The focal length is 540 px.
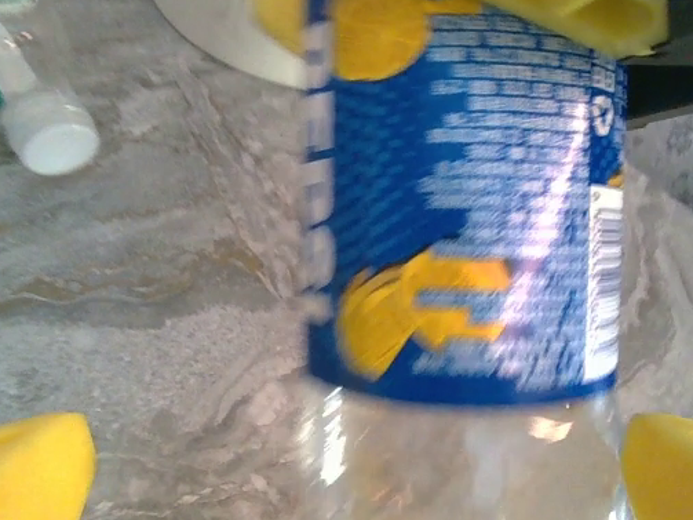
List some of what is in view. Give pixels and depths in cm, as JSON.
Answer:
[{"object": "blue-labelled bottle", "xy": [464, 228], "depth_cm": 8.0}]

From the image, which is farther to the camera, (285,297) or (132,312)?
(285,297)

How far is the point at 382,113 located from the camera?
0.082 meters

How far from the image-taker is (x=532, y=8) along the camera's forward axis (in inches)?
2.97

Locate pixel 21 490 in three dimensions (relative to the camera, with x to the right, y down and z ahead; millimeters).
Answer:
(-46, 33, 77)

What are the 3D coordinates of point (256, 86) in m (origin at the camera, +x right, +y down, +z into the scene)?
(-0.067, -0.130, 0.400)

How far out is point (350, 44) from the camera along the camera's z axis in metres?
0.084

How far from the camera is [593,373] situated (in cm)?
8.7

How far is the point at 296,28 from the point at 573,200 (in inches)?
3.00

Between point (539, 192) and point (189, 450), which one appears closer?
point (539, 192)

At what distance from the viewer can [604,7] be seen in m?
0.074

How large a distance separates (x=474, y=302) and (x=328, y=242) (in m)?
0.025

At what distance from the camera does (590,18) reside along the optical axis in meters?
0.076

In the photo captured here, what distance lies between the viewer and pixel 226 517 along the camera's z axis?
0.778ft

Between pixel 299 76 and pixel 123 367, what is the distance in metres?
0.253

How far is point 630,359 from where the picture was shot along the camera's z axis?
38.7 cm

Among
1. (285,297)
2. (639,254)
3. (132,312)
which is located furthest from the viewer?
(639,254)

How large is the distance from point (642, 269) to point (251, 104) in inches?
13.71
